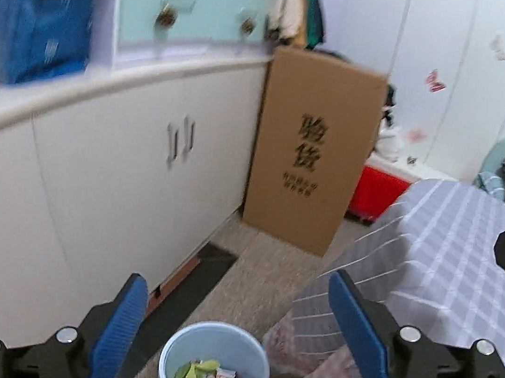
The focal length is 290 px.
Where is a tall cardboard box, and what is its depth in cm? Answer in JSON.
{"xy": [324, 104], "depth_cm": 97.8}
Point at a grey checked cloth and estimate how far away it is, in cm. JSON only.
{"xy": [425, 260], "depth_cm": 26.7}
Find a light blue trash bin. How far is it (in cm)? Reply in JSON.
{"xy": [225, 343], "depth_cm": 68.6}
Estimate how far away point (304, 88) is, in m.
0.983
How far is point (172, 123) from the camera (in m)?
0.683
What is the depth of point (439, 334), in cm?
19.4
